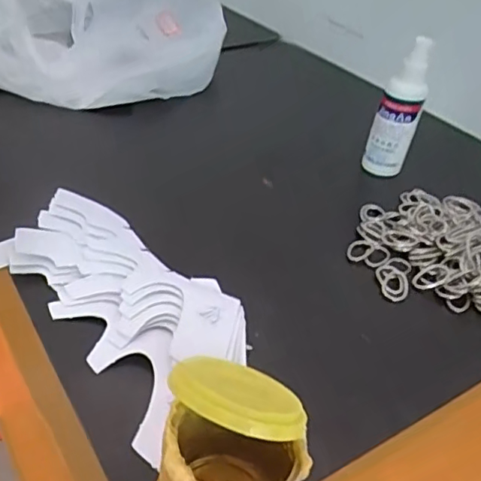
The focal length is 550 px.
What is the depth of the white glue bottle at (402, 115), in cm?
53.8
